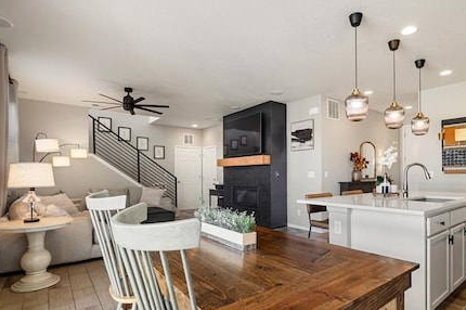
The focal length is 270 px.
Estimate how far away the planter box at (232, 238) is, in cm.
143.9
